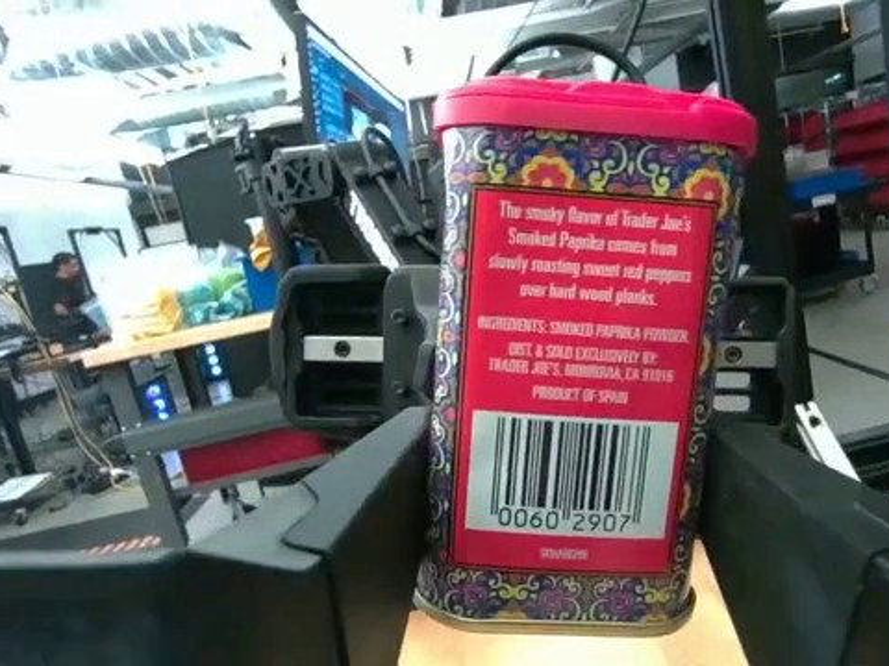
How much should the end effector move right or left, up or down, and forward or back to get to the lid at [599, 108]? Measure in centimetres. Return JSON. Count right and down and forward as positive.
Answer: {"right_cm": 0.2, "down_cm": -5.7, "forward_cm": -1.2}
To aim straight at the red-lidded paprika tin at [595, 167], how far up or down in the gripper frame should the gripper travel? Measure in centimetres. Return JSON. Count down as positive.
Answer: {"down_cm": -4.9}
